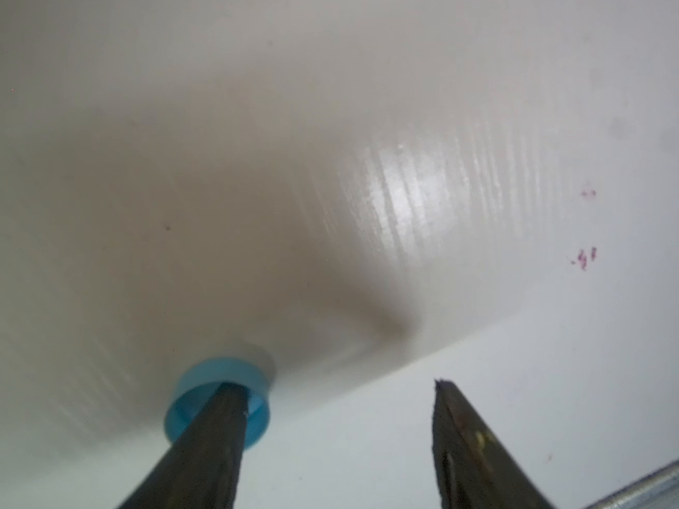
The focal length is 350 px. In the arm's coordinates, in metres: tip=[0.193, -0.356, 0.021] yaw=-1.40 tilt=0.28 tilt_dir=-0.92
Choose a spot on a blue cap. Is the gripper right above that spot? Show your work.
Blue cap: pixel (218, 369)
Spot straight below the gripper: (332, 379)
Gap right in the image ~ -0.031 m
Gap up in the image ~ 0.011 m
Image right, in the arm's axes = (cos(yaw), sin(yaw)) = (cos(-1.40), sin(-1.40)) = (0.170, -0.985)
Image up, in the arm's axes = (-sin(yaw), cos(yaw)) = (0.985, 0.170)
Move = gap right * image right + gap up * image up = -0.031 * (0.170, -0.985) + 0.011 * (0.985, 0.170) = (0.006, 0.032) m
New position = tip + move = (0.193, -0.356) + (0.006, 0.032) = (0.199, -0.324) m
Distance to move = sqrt(0.006**2 + 0.032**2) = 0.033 m
Lined up (within 0.02 m)? 0.033 >= 0.02, so no
